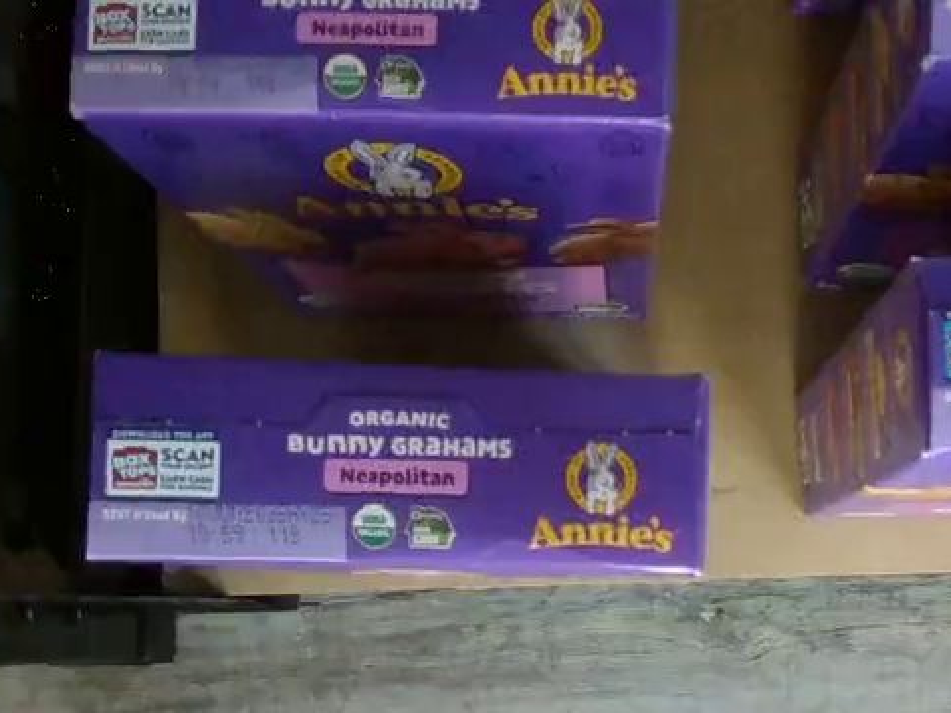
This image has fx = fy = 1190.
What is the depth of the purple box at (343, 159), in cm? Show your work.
Real span ≈ 13.4 cm
Edges: (125, 159), (664, 159)
Span in pixels = 664 - 125 = 539 px
Distance = focal length × real span / span in pixels = 1190 × 13.4 / 539 = 29.6 cm
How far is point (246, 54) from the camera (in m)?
0.272
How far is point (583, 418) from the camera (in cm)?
26.4
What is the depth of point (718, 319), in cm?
47.0
